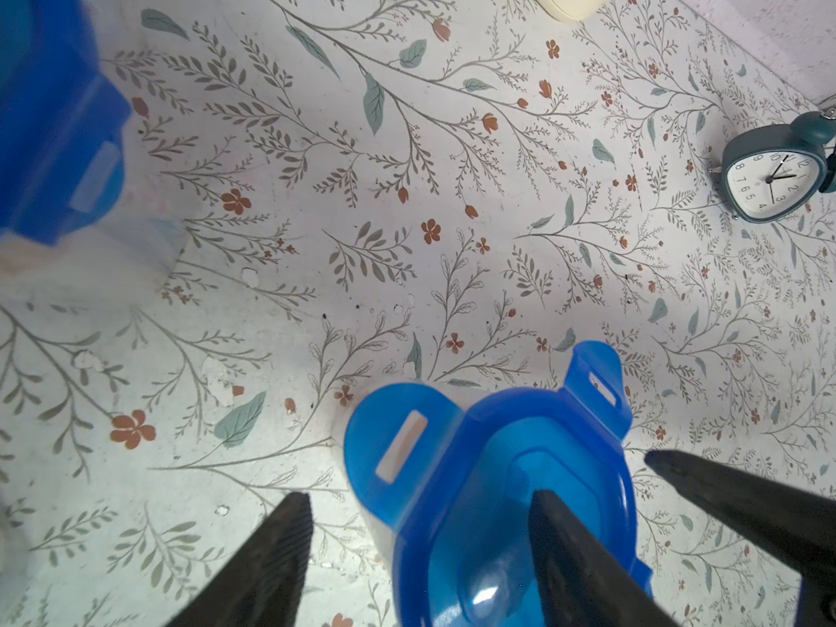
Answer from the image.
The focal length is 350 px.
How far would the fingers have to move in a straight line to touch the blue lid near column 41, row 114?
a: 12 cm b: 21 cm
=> a
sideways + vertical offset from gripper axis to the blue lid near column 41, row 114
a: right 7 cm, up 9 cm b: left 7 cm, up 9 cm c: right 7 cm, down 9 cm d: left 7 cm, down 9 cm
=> b
